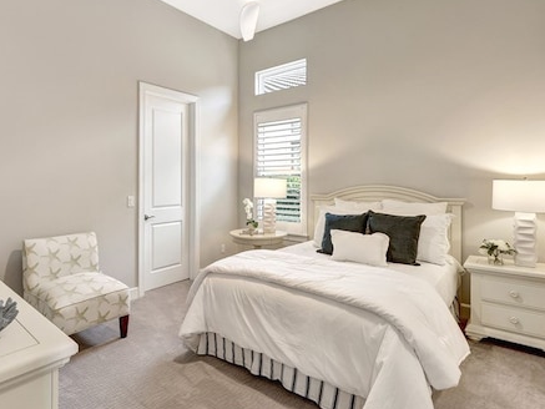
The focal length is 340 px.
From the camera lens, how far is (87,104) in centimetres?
330

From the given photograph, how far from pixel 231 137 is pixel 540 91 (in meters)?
3.53

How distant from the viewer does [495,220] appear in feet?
10.9

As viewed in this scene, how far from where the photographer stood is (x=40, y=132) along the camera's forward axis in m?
2.96

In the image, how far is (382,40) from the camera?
387 cm

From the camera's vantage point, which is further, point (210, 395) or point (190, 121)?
point (190, 121)

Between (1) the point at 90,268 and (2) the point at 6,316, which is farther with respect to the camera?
(1) the point at 90,268

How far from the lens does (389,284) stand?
223 centimetres

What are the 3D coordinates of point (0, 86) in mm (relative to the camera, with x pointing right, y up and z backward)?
(-2333, 1011, -2681)

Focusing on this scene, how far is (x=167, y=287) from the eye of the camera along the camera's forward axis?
14.1 ft

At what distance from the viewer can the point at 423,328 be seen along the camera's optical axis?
1940 millimetres

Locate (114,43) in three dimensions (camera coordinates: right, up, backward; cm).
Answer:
(-173, 176, -347)

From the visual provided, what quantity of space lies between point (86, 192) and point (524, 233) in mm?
3969

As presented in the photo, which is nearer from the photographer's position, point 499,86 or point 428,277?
point 428,277

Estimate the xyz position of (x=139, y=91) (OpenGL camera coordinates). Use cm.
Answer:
(-155, 131, -375)

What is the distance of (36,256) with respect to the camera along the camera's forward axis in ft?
9.24

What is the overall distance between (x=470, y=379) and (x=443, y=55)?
291 centimetres

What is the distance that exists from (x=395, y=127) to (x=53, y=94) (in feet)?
11.6

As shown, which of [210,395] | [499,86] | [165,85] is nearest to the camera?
[210,395]

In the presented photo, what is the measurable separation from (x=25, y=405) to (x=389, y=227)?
9.40 ft

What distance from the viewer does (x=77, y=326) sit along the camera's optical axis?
8.50ft

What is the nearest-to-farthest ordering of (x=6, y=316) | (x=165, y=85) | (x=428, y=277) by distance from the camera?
(x=6, y=316) → (x=428, y=277) → (x=165, y=85)

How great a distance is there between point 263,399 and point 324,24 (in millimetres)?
4103
